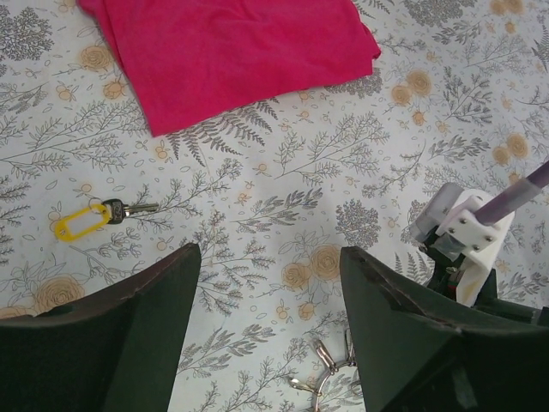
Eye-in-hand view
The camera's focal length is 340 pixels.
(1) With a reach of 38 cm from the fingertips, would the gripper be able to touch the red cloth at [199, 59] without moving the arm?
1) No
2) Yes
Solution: 2
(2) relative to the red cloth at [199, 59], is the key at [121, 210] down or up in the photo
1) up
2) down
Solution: 2
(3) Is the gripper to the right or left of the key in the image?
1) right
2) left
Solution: 1
